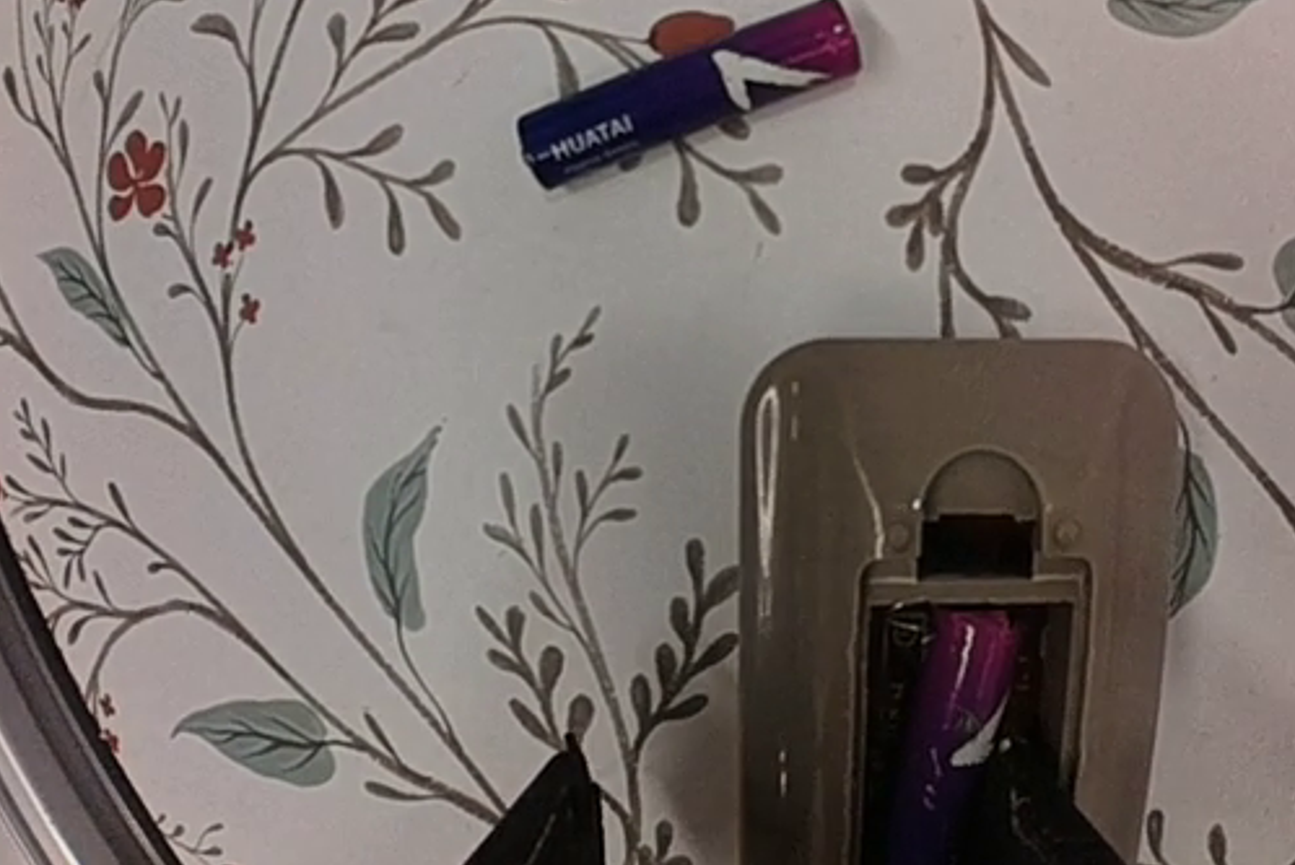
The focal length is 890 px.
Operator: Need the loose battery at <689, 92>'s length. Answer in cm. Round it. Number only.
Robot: 4
